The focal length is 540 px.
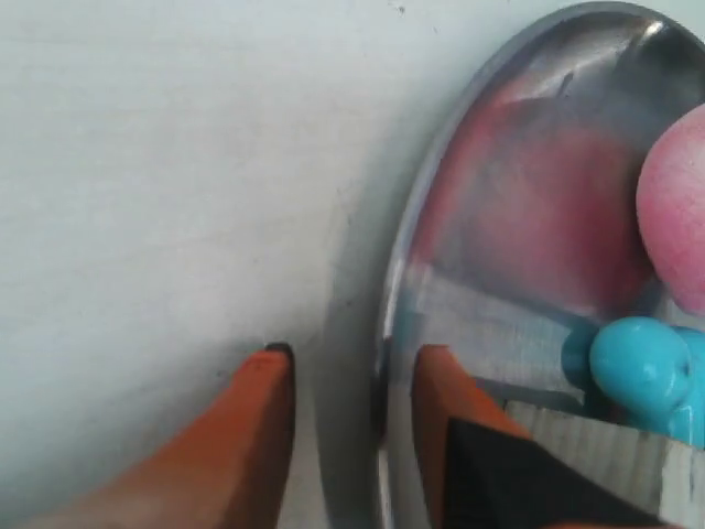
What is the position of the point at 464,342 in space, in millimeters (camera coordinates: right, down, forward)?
(30, 27, 143)

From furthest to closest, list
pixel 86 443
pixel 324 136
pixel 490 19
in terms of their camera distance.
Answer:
pixel 490 19 > pixel 324 136 > pixel 86 443

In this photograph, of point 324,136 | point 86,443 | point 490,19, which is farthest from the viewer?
point 490,19

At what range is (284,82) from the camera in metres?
0.13

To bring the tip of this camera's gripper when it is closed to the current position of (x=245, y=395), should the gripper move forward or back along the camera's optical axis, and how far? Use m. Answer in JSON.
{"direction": "back", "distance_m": 0.028}

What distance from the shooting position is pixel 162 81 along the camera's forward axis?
4.47 inches

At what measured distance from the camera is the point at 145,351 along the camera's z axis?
4.20 inches

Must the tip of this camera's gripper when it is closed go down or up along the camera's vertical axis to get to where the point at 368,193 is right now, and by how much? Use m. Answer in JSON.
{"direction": "up", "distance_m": 0.044}

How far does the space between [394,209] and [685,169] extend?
3.75 inches

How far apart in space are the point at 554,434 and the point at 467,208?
0.06 meters

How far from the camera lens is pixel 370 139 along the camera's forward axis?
0.14 metres

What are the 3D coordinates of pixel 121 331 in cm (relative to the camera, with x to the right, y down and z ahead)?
(-4.4, 1.7, 10.5)

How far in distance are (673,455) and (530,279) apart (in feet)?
0.19

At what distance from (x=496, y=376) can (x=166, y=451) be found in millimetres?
98

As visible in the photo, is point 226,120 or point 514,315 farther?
point 514,315

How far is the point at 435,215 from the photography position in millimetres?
140

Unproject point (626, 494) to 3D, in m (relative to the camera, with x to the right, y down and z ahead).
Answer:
(0.058, 0.054, 0.116)

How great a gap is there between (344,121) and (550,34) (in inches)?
2.80

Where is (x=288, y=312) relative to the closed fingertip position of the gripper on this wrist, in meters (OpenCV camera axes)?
(-0.016, -0.015, 0.006)

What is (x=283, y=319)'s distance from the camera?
0.12m

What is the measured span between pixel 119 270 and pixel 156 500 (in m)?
0.06

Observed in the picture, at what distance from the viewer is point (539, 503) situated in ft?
0.21

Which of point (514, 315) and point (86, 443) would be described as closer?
point (86, 443)

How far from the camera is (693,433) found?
0.15 m

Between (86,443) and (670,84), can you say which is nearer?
(86,443)

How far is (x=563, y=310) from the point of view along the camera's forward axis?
0.543ft

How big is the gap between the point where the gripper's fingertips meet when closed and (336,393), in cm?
1.3
